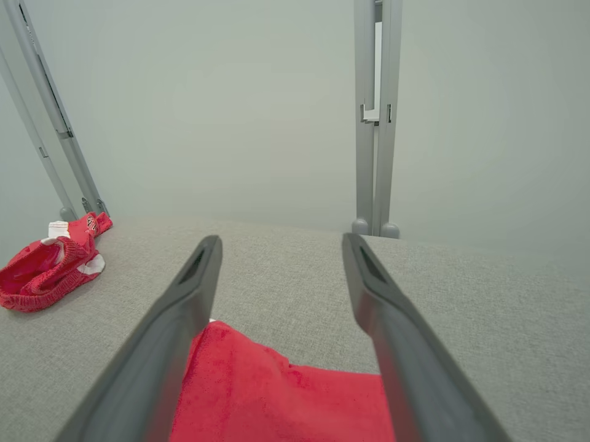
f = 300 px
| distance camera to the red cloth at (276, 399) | 9 inches |
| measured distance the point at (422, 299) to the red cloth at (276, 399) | 7 inches |
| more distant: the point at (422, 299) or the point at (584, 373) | the point at (422, 299) |
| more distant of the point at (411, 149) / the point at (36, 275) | the point at (411, 149) |
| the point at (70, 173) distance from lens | 41 inches |
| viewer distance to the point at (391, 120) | 25 inches |
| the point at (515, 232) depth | 25 inches |
